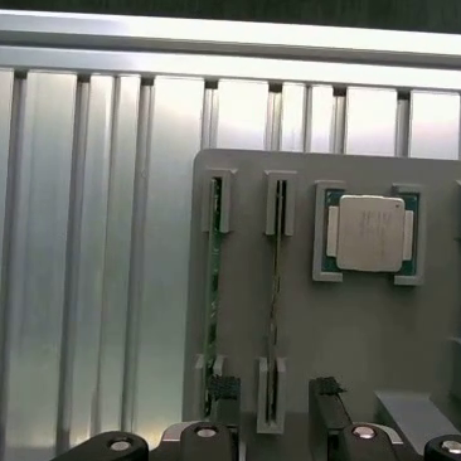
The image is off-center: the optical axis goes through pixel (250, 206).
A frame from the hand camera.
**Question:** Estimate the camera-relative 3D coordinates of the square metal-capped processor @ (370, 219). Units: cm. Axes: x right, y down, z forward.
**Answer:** (6.9, 0.8, 28.4)

